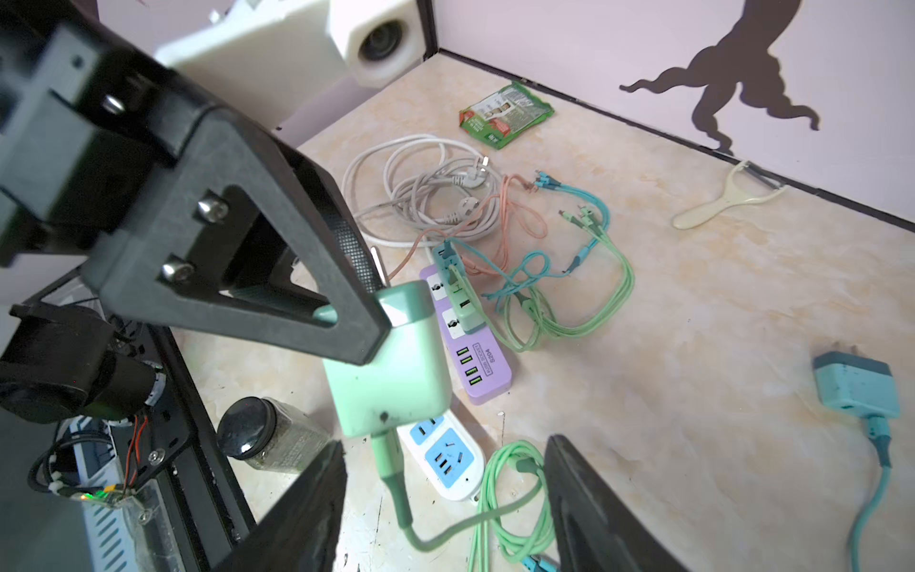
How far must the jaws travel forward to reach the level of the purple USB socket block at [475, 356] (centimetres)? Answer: 19.9 cm
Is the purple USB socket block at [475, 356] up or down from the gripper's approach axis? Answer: down
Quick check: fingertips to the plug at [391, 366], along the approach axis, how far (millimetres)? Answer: 23 mm
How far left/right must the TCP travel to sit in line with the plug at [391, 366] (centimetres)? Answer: left by 1.7 cm
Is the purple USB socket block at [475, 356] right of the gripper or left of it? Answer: right
